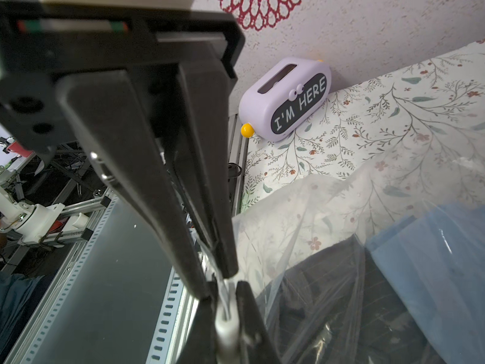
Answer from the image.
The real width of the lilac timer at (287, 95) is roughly 134 mm.
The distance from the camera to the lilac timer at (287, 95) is 418 mm.
